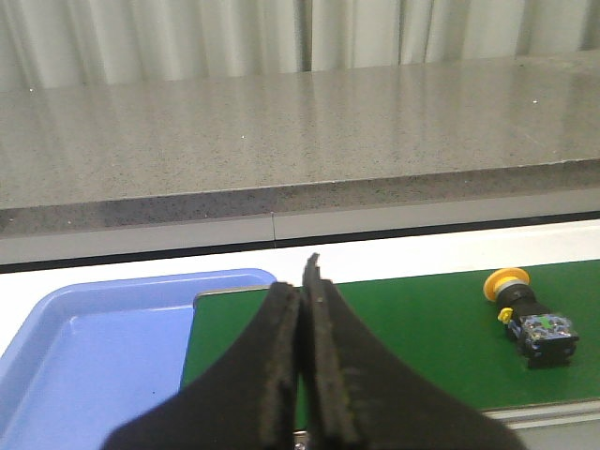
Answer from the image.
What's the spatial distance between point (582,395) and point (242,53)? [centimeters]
Around 100.3 cm

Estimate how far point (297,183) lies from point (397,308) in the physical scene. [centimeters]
Around 23.3 cm

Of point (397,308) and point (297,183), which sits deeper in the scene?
Point (297,183)

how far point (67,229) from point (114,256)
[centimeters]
Around 6.8 cm

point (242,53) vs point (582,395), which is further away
Point (242,53)

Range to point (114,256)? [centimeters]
Around 61.5 cm

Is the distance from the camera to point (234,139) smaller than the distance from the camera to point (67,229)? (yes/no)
No

